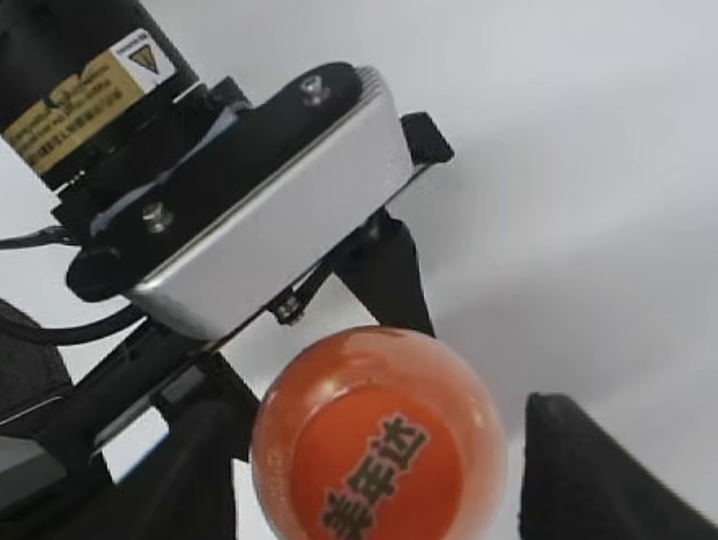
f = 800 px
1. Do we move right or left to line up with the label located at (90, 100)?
left
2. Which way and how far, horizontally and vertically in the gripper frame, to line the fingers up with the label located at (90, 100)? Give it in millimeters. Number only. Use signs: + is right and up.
(-77, 31)
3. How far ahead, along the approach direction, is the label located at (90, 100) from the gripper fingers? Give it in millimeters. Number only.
122
